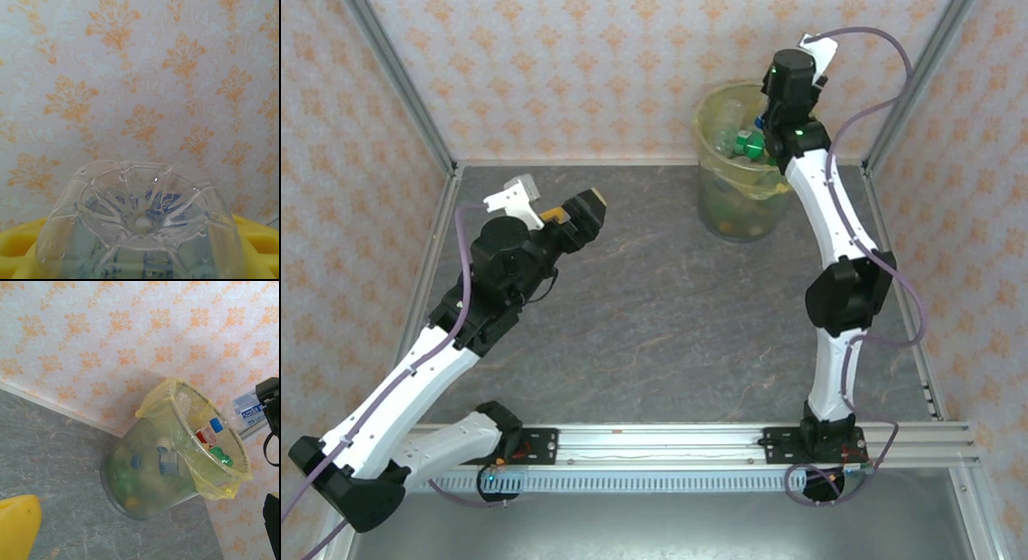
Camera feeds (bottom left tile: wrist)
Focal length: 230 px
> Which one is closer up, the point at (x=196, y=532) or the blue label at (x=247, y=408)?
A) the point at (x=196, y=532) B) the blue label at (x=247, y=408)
B
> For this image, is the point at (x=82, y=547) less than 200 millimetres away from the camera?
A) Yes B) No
B
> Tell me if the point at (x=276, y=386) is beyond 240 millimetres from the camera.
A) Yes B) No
A
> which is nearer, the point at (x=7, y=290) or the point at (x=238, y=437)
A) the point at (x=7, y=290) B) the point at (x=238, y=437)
A
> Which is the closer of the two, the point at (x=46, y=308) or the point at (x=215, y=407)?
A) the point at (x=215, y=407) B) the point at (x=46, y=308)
B
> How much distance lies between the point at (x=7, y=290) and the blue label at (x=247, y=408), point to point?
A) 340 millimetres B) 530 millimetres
B
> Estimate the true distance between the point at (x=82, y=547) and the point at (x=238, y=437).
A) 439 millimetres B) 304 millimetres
A
